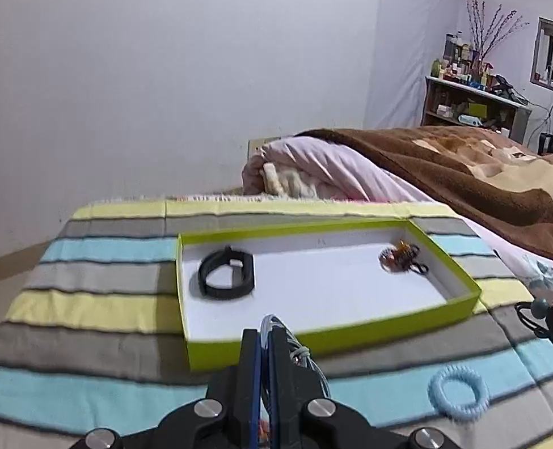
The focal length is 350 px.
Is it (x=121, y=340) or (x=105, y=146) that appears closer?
(x=121, y=340)

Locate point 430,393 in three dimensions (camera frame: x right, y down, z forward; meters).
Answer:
(0.121, 0.128, 0.229)

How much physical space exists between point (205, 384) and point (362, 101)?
1.913 meters

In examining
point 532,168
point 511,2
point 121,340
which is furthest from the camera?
point 511,2

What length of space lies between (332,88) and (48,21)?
1.343 meters

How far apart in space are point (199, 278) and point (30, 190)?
107.5 centimetres

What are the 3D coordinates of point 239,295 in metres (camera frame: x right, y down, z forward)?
(-0.034, 0.064, 0.309)

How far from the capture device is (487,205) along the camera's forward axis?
0.672 m

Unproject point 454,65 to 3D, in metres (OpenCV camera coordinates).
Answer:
(1.317, -1.195, 2.156)

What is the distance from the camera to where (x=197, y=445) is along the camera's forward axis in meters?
0.064

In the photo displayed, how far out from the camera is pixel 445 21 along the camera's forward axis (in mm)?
2073

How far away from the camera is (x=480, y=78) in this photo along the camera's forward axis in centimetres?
211.8

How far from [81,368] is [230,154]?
134.0cm

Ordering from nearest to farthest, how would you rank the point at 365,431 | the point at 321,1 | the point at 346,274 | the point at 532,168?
the point at 365,431 < the point at 346,274 < the point at 532,168 < the point at 321,1

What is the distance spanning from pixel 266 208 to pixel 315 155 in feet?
1.006

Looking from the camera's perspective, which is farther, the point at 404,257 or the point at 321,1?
the point at 321,1

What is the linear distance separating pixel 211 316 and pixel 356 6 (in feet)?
5.967

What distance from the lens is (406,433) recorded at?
199 millimetres

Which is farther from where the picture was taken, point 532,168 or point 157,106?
point 157,106

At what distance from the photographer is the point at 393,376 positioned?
246 mm

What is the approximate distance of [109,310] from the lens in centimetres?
28.1

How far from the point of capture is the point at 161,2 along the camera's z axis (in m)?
1.018

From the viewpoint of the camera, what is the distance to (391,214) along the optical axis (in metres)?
0.497
